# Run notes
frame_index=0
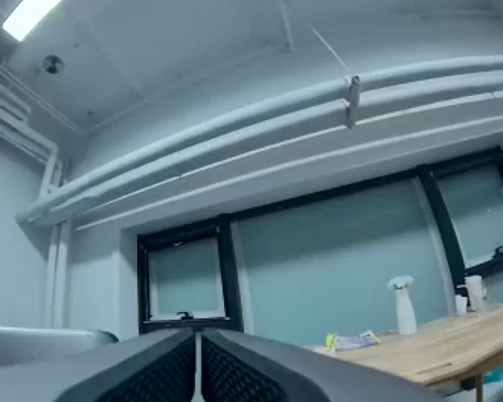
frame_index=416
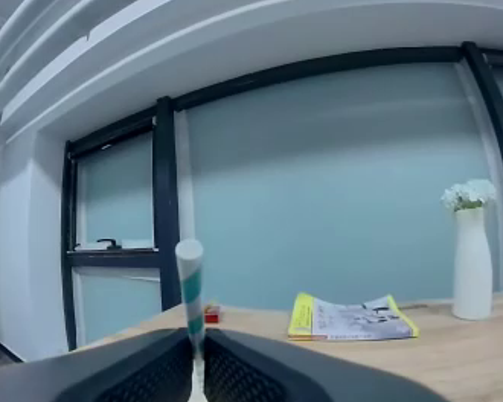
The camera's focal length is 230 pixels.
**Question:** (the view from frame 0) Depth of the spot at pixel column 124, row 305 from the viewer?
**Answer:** 1.58 m

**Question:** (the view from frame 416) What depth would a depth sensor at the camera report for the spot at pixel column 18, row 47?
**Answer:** 0.73 m

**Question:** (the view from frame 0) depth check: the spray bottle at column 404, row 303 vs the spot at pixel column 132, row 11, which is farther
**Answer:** the spot at pixel column 132, row 11

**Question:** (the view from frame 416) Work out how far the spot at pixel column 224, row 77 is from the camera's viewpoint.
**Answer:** 1.09 m

